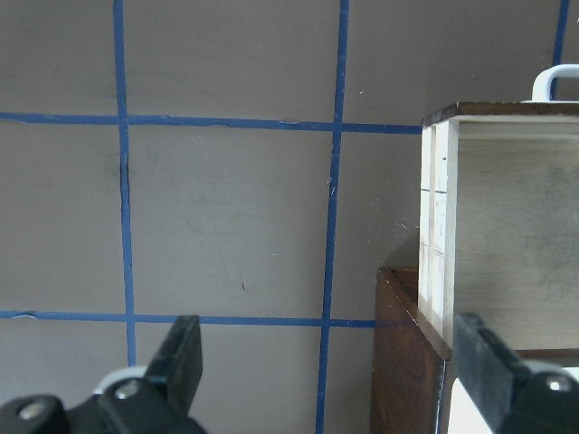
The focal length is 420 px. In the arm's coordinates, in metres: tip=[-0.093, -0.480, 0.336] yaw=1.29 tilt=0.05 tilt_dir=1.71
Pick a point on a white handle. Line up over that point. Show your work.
White handle: at (565, 71)
Where the gripper would land: (301, 195)
Error right in the picture ≈ 0.208 m
Error up in the picture ≈ 0.114 m
Picture right, in the arm's axes = (cos(yaw), sin(yaw)) = (cos(1.29), sin(1.29)) = (0.277, 0.961)
Picture up, in the arm's axes = (-sin(yaw), cos(yaw)) = (-0.961, 0.277)
Move = error right × picture right + error up × picture up = 0.208 × (0.277, 0.961) + 0.114 × (-0.961, 0.277) = (-0.052, 0.231) m
New position = tip + move = (-0.093, -0.480) + (-0.052, 0.231) = (-0.145, -0.249) m
Length of the move = √((-0.052)² + 0.231²) = 0.237 m
Lined up to begin with (within 0.02 m)? 0.237 ≥ 0.02, so no
